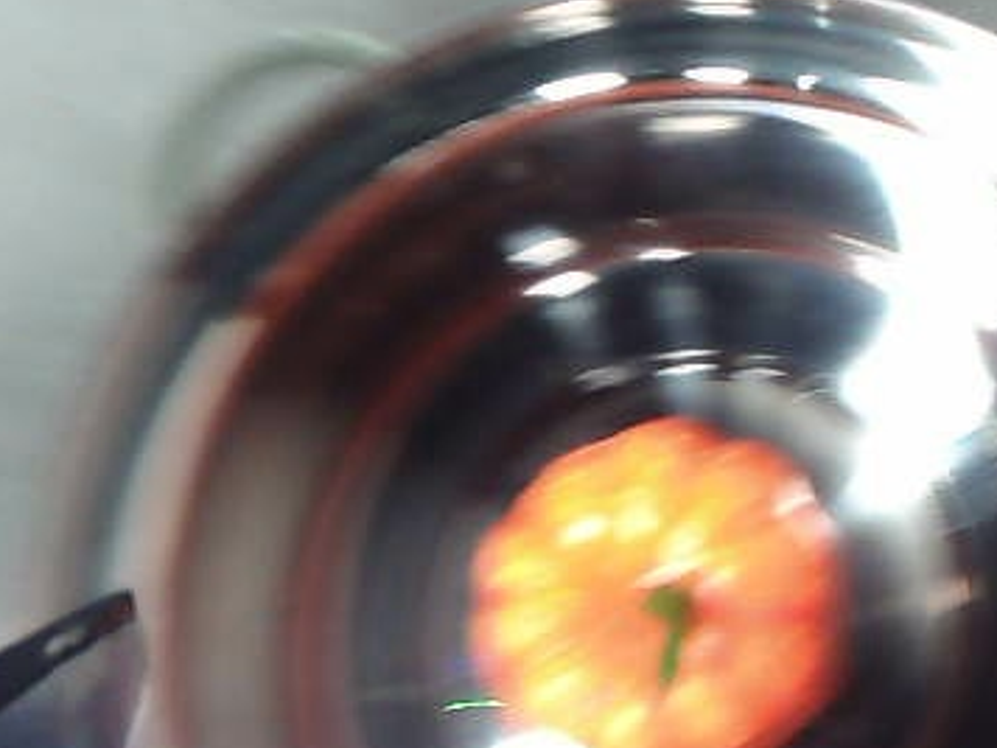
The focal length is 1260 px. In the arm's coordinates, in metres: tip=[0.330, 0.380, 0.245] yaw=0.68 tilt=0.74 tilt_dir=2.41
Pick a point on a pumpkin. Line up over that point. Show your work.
Pumpkin: pixel (659, 606)
Where the gripper would land: (672, 733)
Error right in the picture ~ -0.002 m
Error up in the picture ~ 0.023 m
Picture right, in the arm's axes = (cos(yaw), sin(yaw)) = (cos(0.68), sin(0.68)) = (0.778, 0.629)
Picture up, in the arm's axes = (-sin(yaw), cos(yaw)) = (-0.629, 0.778)
Move = error right * picture right + error up * picture up = -0.002 * (0.778, 0.629) + 0.023 * (-0.629, 0.778) = (-0.016, 0.017) m
Goal = tip + move = (0.330, 0.380) + (-0.016, 0.017) = (0.314, 0.397) m
Distance to move = sqrt((-0.016)**2 + 0.017**2) = 0.023 m
Lined up before the move (within 0.02 m)? 0.023 >= 0.02, so no
